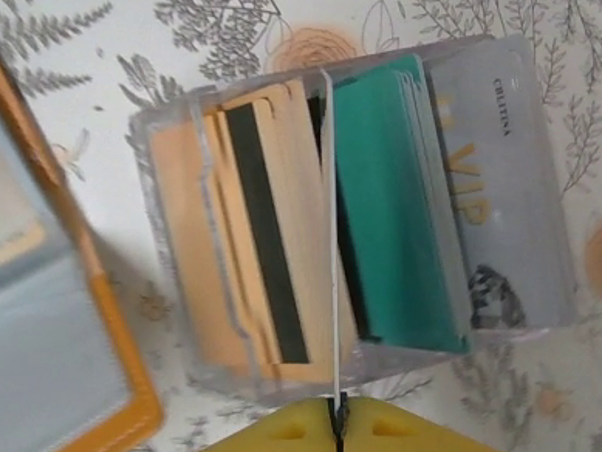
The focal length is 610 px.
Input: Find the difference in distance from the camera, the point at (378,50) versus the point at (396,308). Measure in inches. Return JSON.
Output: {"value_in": 2.1}
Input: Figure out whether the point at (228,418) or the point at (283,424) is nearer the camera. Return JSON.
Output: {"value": "point at (283,424)"}
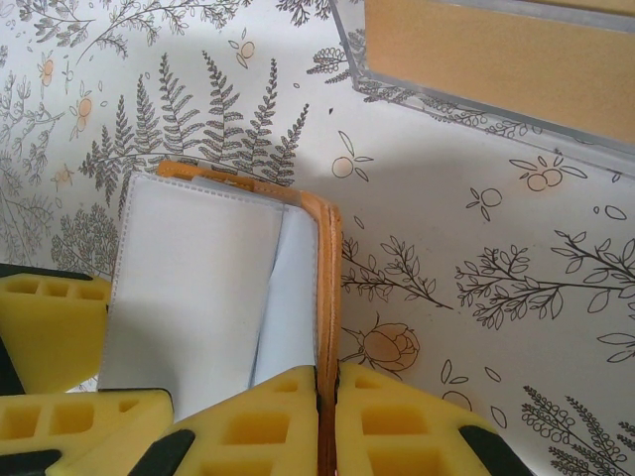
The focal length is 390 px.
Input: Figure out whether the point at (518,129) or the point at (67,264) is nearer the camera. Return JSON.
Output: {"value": "point at (518,129)"}
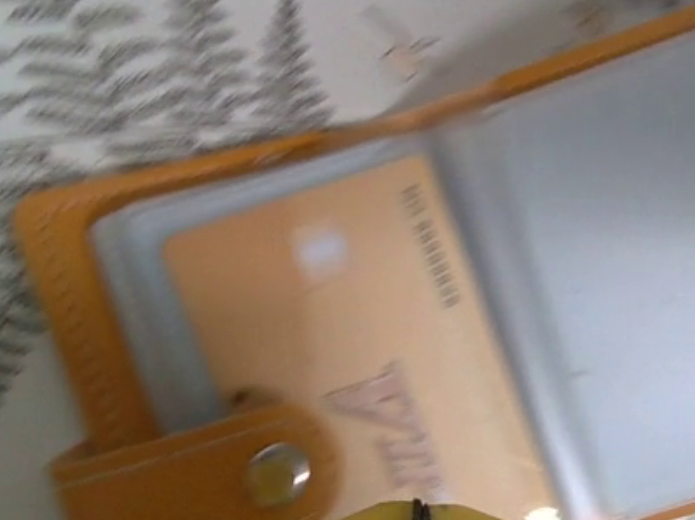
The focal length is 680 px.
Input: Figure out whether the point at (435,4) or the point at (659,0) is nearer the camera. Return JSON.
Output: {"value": "point at (435,4)"}
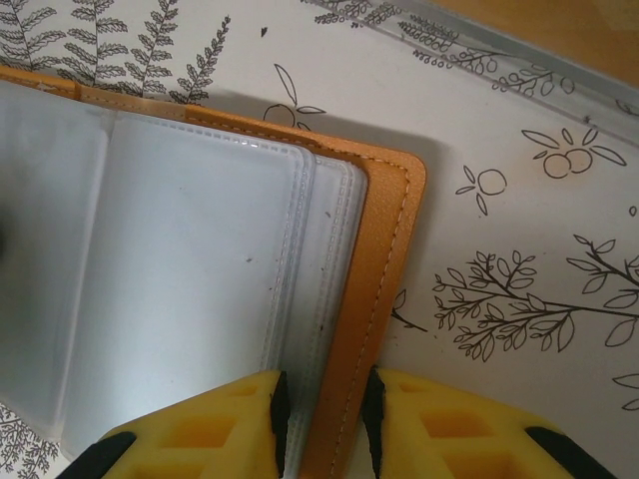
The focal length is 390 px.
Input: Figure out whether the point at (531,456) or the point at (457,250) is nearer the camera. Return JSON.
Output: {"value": "point at (531,456)"}
